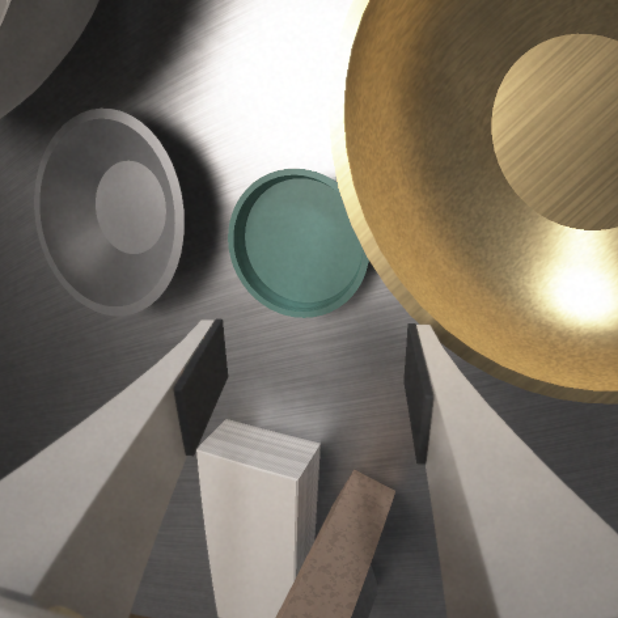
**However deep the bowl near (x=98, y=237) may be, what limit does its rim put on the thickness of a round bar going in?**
approximately 7.7 cm

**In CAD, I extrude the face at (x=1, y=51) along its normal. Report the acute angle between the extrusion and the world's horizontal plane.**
approximately 2 degrees

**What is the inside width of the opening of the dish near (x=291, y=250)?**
approximately 5.0 cm

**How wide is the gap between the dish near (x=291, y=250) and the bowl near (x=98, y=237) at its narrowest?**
approximately 1.7 cm

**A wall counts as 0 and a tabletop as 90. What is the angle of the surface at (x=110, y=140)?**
approximately 46 degrees

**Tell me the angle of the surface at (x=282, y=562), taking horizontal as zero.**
approximately 0 degrees

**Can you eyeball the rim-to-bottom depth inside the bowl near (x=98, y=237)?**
approximately 1.9 cm

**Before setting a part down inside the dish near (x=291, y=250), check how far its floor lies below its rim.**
approximately 0.6 cm

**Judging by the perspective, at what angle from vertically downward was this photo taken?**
approximately 27 degrees

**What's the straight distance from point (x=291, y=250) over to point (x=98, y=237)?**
approximately 9.5 cm

